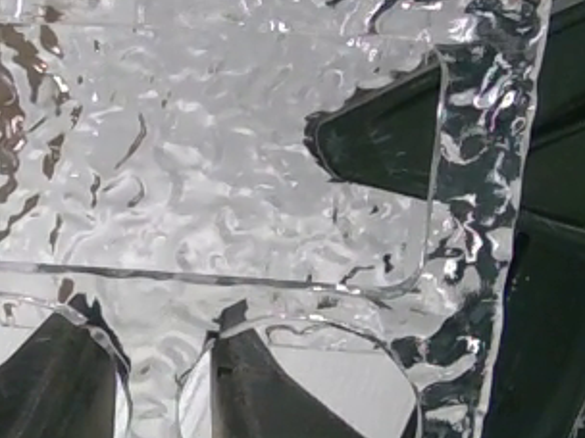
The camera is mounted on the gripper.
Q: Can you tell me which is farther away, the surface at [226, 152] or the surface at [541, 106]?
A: surface at [541, 106]
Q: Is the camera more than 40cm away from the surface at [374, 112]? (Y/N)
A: N.
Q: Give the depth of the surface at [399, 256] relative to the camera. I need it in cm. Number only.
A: 15.4
